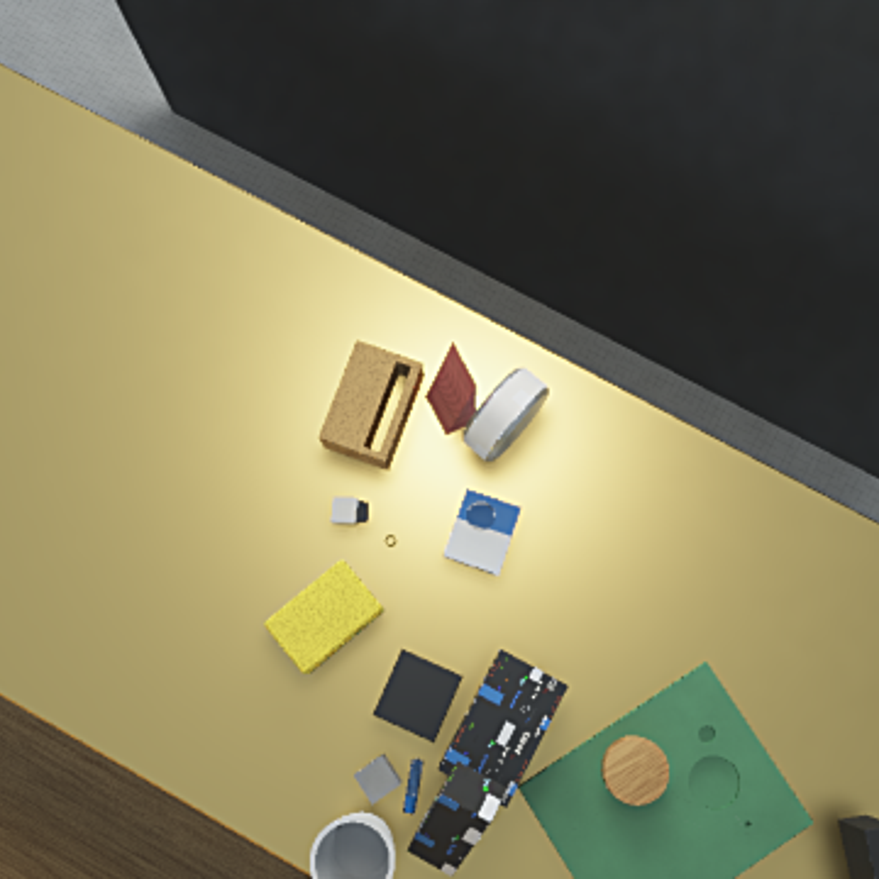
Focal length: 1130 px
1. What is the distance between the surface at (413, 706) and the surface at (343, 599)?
109 mm.
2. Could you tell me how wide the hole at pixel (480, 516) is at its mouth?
26 mm.
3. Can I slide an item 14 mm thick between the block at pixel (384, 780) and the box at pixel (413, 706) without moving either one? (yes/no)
Yes.
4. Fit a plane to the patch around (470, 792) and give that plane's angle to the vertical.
60°.
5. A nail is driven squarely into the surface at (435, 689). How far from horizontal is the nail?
90°.
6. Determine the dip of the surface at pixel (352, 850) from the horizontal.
0°.
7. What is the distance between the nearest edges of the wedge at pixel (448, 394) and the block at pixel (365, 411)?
7 mm.
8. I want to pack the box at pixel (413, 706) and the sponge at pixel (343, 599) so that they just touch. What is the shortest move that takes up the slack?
36 mm.
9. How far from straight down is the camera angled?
12°.
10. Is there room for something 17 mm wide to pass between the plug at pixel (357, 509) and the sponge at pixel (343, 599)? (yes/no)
Yes.
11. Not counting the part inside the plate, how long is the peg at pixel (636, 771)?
19 mm.
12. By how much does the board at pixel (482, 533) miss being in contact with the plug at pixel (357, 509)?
74 mm.
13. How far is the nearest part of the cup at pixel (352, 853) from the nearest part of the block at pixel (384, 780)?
8 mm.
